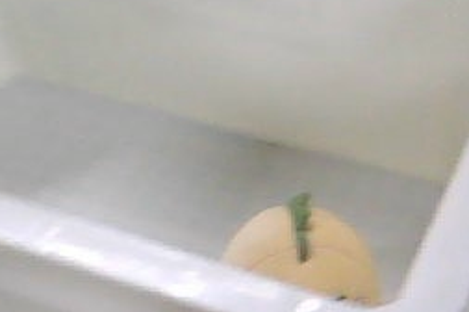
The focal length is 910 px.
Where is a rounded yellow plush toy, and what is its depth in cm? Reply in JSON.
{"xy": [293, 242], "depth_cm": 40.6}
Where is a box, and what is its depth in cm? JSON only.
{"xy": [19, 60], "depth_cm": 58.7}
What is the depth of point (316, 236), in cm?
40.9
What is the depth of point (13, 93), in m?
0.578
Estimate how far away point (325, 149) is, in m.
0.533
